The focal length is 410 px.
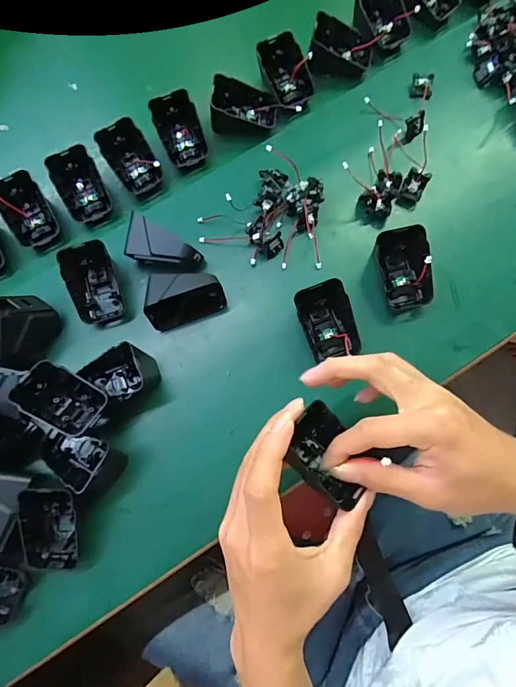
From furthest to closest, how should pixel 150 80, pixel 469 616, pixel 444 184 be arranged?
1. pixel 150 80
2. pixel 444 184
3. pixel 469 616

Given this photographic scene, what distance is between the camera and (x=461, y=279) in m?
0.38

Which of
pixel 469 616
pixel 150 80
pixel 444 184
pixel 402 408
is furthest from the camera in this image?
pixel 150 80

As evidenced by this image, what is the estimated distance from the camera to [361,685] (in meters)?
0.37

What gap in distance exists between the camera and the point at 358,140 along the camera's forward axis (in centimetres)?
42.2

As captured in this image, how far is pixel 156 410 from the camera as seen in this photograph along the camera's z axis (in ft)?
1.19

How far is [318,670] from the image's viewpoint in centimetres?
39.4

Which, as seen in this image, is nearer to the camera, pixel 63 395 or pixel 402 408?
pixel 402 408

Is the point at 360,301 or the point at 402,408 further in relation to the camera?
the point at 360,301

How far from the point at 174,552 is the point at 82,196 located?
0.34m

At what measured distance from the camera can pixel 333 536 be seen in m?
0.26

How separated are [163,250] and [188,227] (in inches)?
2.11

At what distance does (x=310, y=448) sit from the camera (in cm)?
29.5

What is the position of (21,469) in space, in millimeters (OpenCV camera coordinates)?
(-205, 110, 353)

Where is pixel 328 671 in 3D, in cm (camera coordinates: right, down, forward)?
(6.9, 31.7, 39.3)

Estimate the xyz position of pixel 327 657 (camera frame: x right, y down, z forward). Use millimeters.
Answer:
(68, 306, 397)

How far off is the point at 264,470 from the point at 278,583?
0.07 meters

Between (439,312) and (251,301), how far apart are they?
17.4 centimetres

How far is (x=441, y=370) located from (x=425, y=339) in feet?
0.10

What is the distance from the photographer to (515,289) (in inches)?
14.68

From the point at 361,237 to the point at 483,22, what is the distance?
27.4 cm

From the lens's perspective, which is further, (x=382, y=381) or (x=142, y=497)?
(x=142, y=497)

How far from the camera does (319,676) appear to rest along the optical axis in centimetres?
39.2
